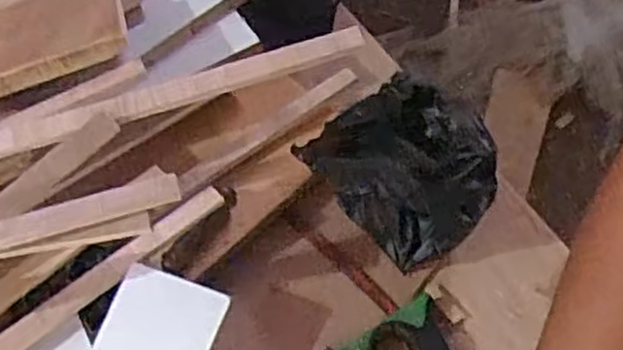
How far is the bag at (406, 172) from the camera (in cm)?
69.0
